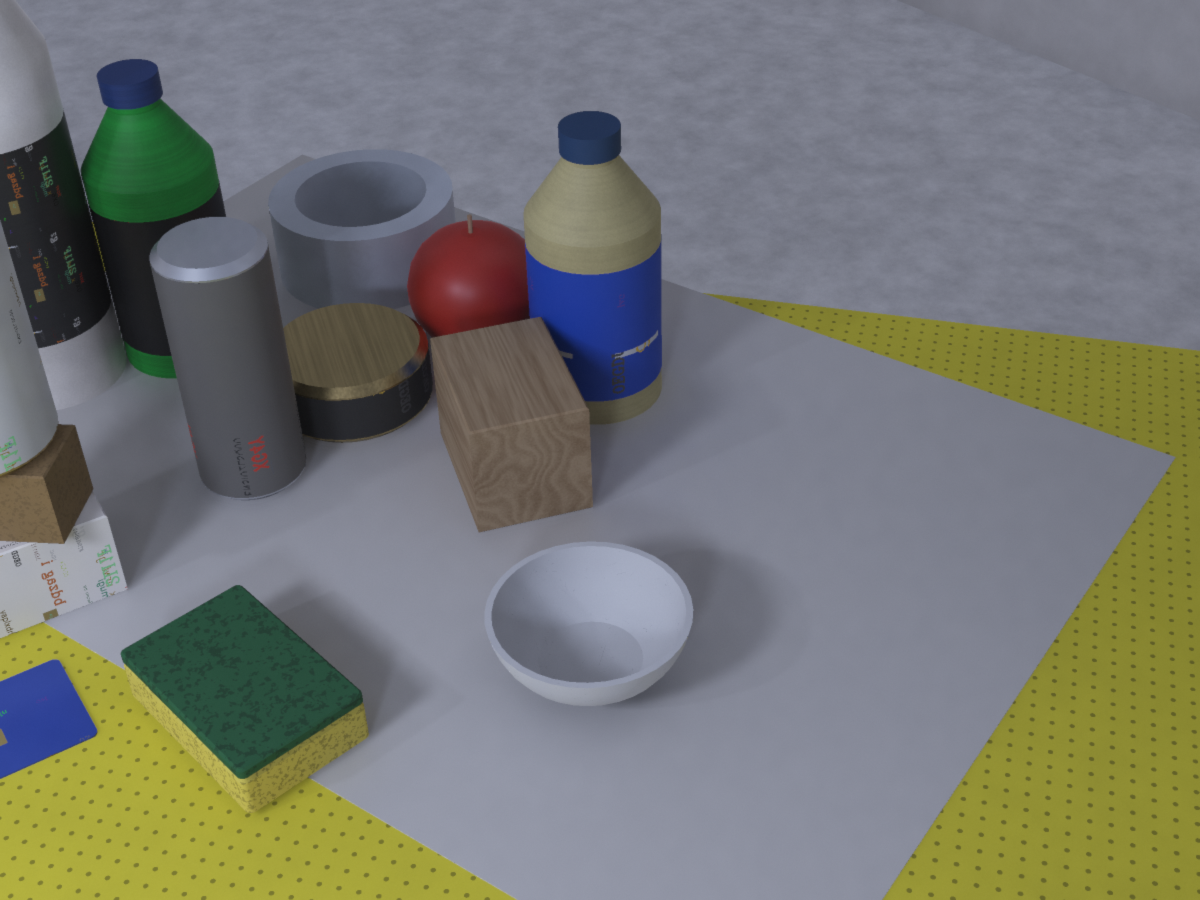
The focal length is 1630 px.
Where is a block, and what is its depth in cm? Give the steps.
Position in the image: (513, 423)
Edge pixels: (493, 326), (536, 519)
Apparent span = √((536 - 493)² + (519 - 326)²) = 198 px
True span ≈ 9.9 cm
Depth = focal length · true span / apparent span = 1630 · 9.9 / 198 = 81.5 cm
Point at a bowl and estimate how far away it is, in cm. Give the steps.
Position in the image: (589, 622)
Edge pixels: (485, 624), (691, 624)
Apparent span = 691 - 485 = 206 px
True span ≈ 8.7 cm
Depth = focal length · true span / apparent span = 1630 · 8.7 / 206 = 68.8 cm
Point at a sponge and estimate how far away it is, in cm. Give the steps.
Position in the image: (245, 696)
Edge pixels: (186, 750), (301, 638)
Apparent span = √((301 - 186)² + (750 - 638)²) = 161 px
True span ≈ 6.5 cm
Depth = focal length · true span / apparent span = 1630 · 6.5 / 161 = 65.8 cm
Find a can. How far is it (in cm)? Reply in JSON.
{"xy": [357, 371], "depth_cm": 82.4}
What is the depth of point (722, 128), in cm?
305.3
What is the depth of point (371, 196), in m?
0.985
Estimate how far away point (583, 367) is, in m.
0.819
